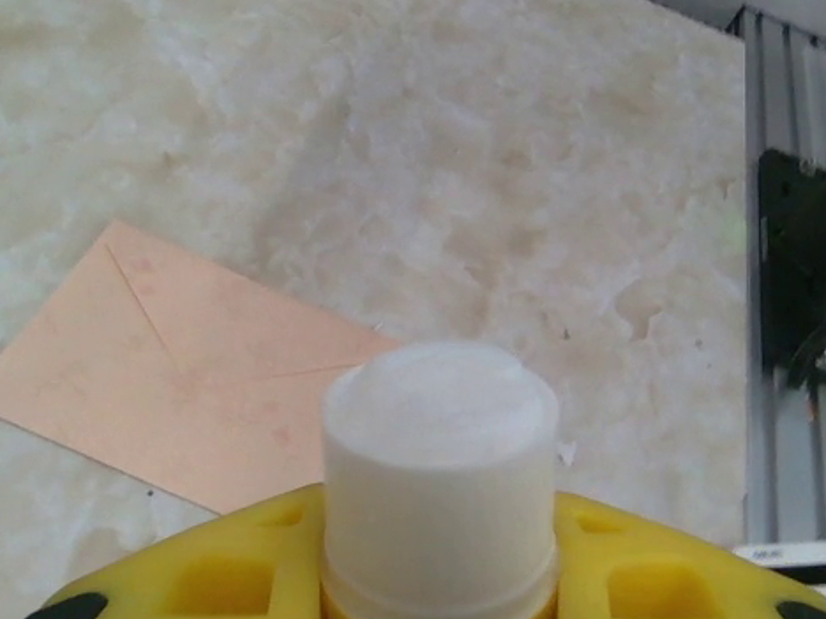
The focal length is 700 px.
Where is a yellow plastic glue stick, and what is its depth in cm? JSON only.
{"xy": [440, 572], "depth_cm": 6.0}
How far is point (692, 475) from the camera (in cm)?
36.2
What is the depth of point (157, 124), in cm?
40.3
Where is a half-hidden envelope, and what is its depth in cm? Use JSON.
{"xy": [166, 365], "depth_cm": 32.0}
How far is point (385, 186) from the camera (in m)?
0.421
